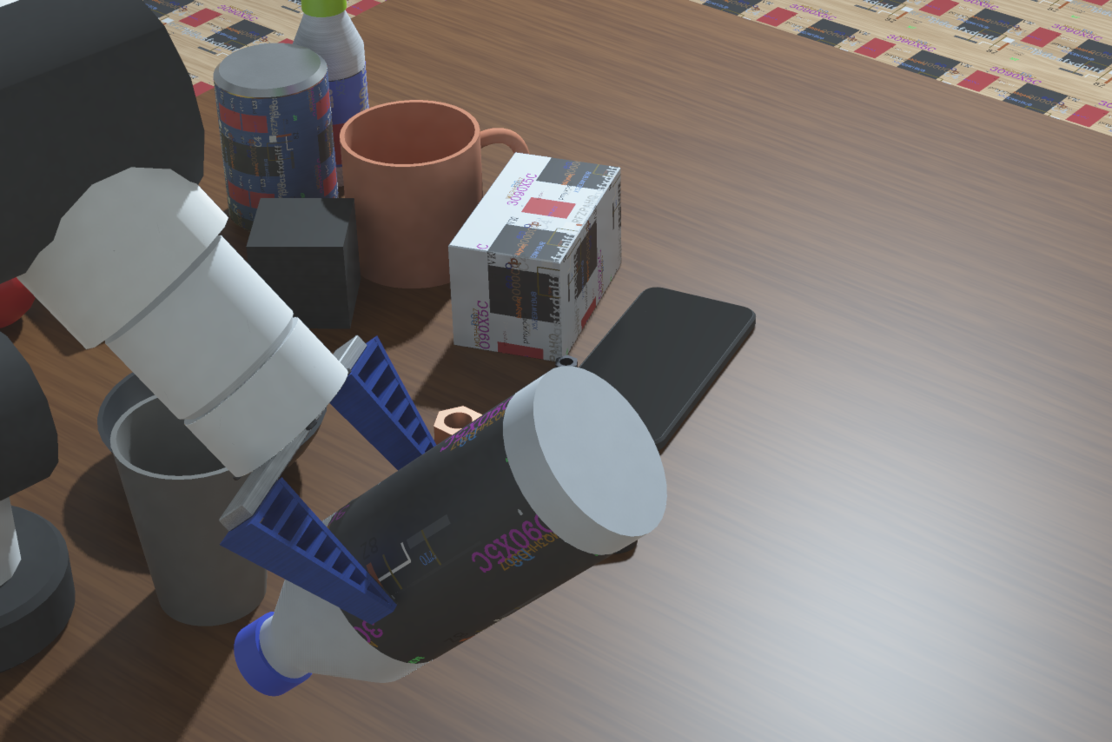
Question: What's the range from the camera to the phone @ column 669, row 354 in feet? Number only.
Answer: 4.8

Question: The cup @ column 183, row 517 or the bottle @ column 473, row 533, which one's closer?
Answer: bottle

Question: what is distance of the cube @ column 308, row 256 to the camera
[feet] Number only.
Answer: 4.8

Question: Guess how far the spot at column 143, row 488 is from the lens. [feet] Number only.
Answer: 3.9

